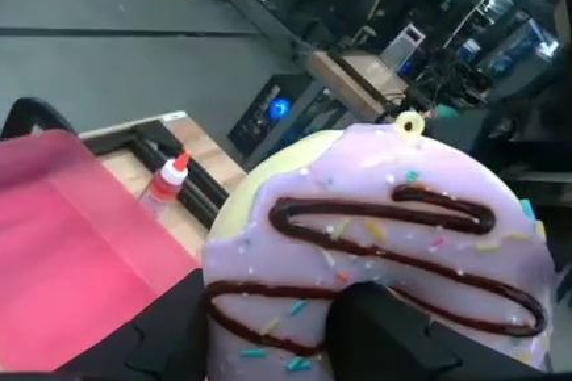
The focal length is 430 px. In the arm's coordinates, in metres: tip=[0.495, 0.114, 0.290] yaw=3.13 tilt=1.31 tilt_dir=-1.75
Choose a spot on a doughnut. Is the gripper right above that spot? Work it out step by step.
Doughnut: pixel (385, 267)
Spot straight below the gripper: (269, 286)
Error right in the picture ≈ 0.008 m
Error up in the picture ≈ -0.012 m, ignoring height (the point only appears above the landing spot because of the viewpoint)
Picture right, in the arm's axes = (cos(yaw), sin(yaw)) = (cos(3.13), sin(3.13)) = (-1.000, 0.012)
Picture up, in the arm's axes = (-sin(yaw), cos(yaw)) = (-0.012, -1.000)
Move = error right × picture right + error up × picture up = 0.008 × (-1.000, 0.012) + (-0.012) × (-0.012, -1.000) = (-0.008, 0.012) m
New position = tip + move = (0.495, 0.114) + (-0.008, 0.012) = (0.487, 0.126) m
Length of the move = √((-0.008)² + 0.012²) = 0.014 m
Lined up (within 0.02 m)? 0.014 < 0.02, so yes
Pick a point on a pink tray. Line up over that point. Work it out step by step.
Pink tray: pixel (30, 260)
Spot straight below the gripper: (269, 286)
Error right in the picture ≈ -0.062 m
Error up in the picture ≈ 0.222 m
Picture right, in the arm's axes = (cos(yaw), sin(yaw)) = (cos(3.13), sin(3.13)) = (-1.000, 0.012)
Picture up, in the arm's axes = (-sin(yaw), cos(yaw)) = (-0.012, -1.000)
Move = error right × picture right + error up × picture up = -0.062 × (-1.000, 0.012) + 0.222 × (-0.012, -1.000) = (0.059, -0.223) m
New position = tip + move = (0.495, 0.114) + (0.059, -0.223) = (0.554, -0.109) m
Length of the move = √(0.059² + (-0.223)²) = 0.231 m
Lined up to begin with (within 0.02 m)? 0.231 ≥ 0.02, so no
